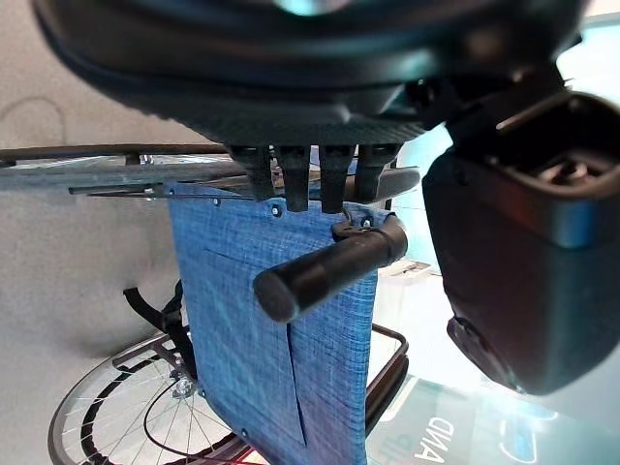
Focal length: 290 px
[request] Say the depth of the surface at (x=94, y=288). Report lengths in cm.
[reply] roughly 72.2 cm
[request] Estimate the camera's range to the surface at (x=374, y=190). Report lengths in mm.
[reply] roughly 161 mm
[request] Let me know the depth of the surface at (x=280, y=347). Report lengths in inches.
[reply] roughly 15.1 in
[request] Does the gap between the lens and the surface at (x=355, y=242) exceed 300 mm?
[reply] nope
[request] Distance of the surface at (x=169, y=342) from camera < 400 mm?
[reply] nope
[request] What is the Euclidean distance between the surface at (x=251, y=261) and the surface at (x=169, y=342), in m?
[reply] roughly 0.664 m
